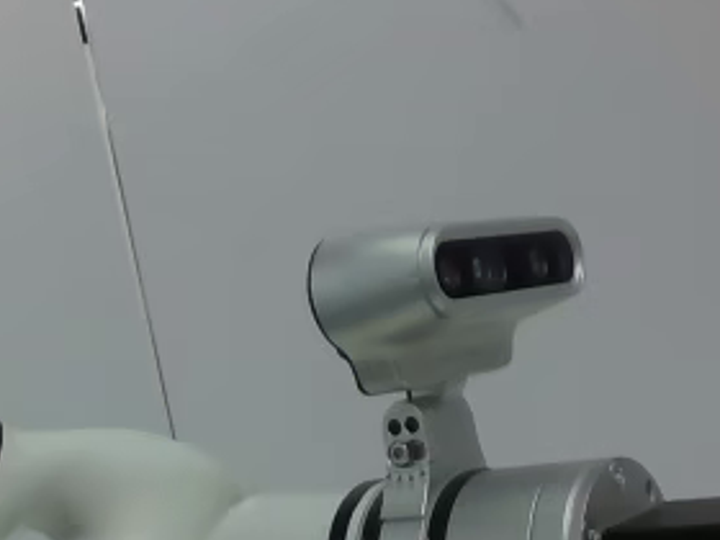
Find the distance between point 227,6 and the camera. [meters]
0.873 meters

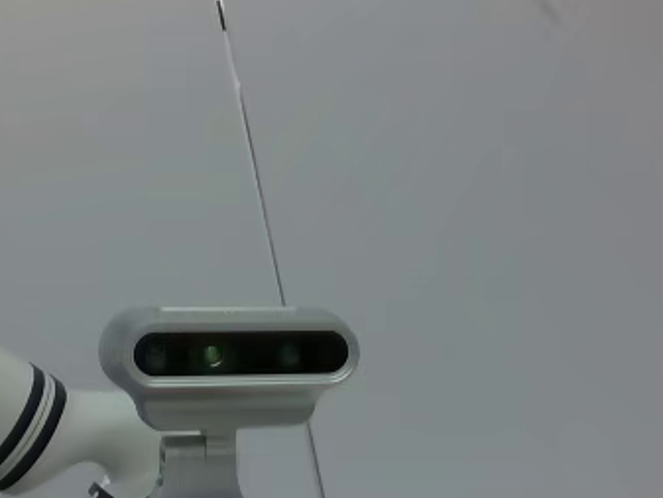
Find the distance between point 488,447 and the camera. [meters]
0.880 meters

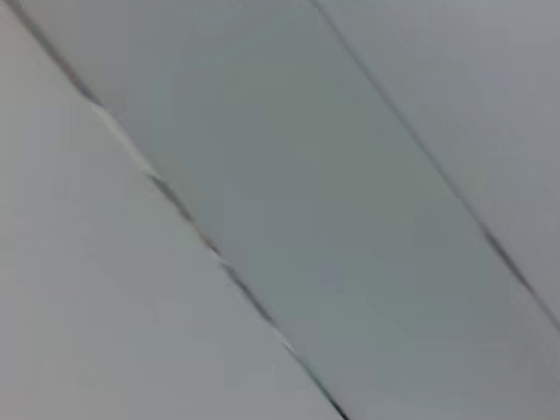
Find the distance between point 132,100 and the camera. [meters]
0.896 meters

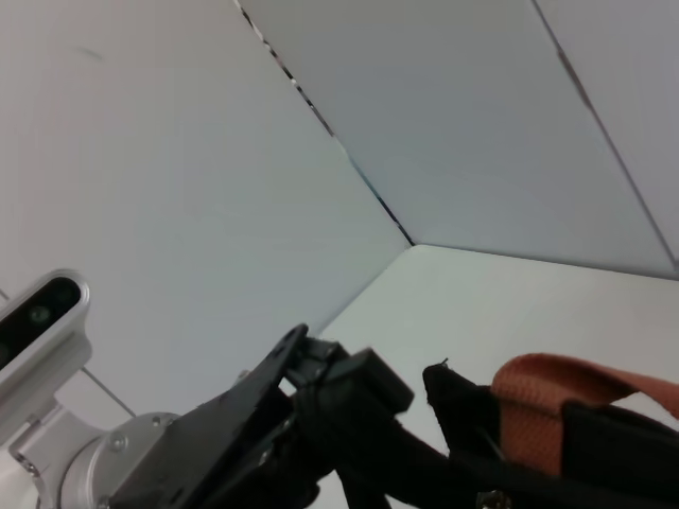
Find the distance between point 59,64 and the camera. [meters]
0.680 meters

